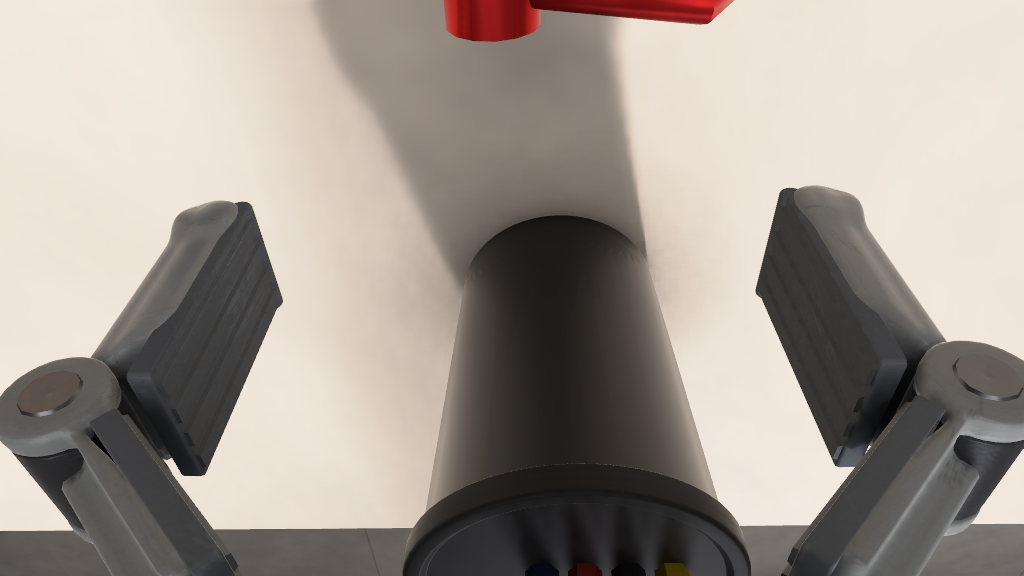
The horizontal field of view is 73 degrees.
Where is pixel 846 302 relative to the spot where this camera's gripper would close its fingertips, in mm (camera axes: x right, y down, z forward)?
(49, 11, -33)

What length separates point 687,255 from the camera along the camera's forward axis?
11.97 inches

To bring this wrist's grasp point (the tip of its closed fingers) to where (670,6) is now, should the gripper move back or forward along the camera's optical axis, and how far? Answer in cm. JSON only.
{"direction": "forward", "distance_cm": 3.1}

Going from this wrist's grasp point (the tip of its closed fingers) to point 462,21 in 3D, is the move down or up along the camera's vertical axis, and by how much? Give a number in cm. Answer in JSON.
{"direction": "up", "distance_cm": 6.0}

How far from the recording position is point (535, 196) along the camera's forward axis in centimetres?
28.5

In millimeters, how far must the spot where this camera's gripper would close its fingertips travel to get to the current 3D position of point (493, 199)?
153

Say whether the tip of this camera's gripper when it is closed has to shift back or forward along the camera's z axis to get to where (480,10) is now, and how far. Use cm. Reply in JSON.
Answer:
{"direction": "forward", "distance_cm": 4.0}

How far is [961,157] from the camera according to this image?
10.68 inches

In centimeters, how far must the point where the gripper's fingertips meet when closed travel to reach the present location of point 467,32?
7.4

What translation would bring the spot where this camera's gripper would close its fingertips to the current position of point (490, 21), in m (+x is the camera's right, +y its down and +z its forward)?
(-0.006, -0.059, 0.041)

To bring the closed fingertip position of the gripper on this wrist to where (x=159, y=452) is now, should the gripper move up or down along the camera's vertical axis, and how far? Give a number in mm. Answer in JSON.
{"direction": "down", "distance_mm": 35}

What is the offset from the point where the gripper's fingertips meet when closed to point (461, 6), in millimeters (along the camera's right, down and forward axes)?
(-13, -63, 41)

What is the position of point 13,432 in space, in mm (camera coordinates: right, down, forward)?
(-63, 18, 88)

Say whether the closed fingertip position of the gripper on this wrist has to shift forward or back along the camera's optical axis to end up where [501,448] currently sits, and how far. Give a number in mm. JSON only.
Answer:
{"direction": "forward", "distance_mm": 64}

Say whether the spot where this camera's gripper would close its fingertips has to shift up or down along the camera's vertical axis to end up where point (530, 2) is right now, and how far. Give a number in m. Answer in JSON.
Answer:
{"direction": "up", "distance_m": 0.065}

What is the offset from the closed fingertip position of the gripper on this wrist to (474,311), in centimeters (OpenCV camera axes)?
(-1.5, 1.7, 12.9)

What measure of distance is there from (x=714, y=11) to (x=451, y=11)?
66mm

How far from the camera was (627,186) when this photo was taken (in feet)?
0.924
